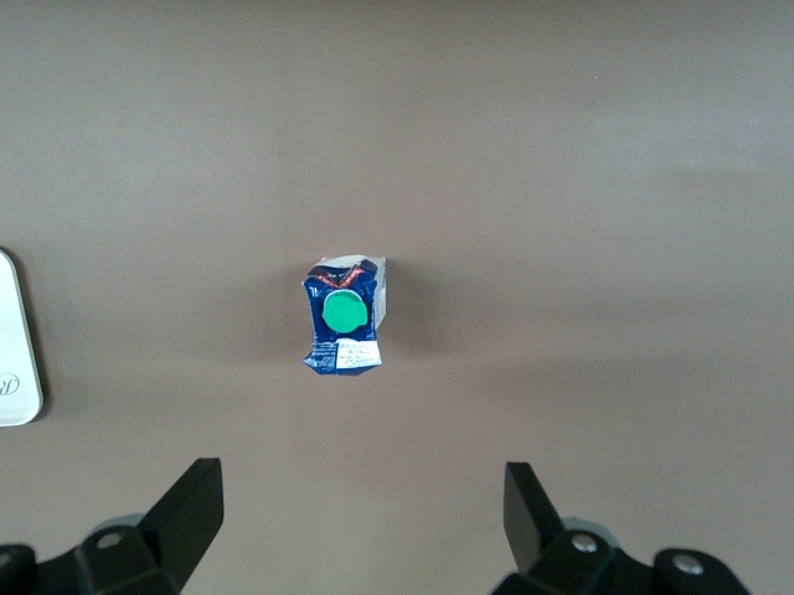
1. What gripper opening do I need for the round green cap?
About 3.4 cm
2. Give me the range from the camera to the round green cap.
About 37.0 cm
